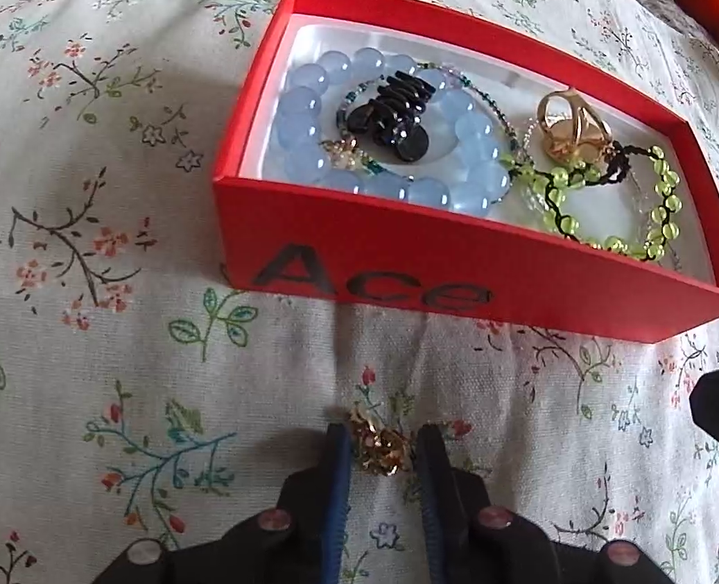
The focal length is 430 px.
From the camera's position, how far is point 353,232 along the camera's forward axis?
9.7 cm

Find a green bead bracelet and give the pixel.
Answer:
(615, 200)

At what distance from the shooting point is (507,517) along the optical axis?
0.072 m

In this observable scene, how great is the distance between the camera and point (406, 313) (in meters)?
0.140

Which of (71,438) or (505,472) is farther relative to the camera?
(505,472)

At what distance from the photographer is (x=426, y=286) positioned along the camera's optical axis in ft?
0.398

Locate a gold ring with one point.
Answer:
(566, 127)

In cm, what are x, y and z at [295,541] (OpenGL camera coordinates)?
(-1.3, -4.6, -7.0)

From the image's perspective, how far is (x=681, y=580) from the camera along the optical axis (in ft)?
0.390

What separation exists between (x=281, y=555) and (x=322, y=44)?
0.143m

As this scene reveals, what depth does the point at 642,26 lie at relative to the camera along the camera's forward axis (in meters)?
0.316

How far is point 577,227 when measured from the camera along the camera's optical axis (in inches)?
4.50

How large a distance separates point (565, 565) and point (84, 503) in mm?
123

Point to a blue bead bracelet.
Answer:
(324,102)

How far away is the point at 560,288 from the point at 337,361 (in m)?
0.071

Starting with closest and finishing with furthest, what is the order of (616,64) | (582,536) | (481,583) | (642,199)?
(481,583), (582,536), (642,199), (616,64)

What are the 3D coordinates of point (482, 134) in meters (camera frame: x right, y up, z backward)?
(0.037, 0.049, -0.121)

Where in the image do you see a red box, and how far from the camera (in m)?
(469, 294), 0.124 m

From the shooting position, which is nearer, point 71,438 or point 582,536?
point 71,438

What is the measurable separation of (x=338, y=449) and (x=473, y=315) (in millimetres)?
67

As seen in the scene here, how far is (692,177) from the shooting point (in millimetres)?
140
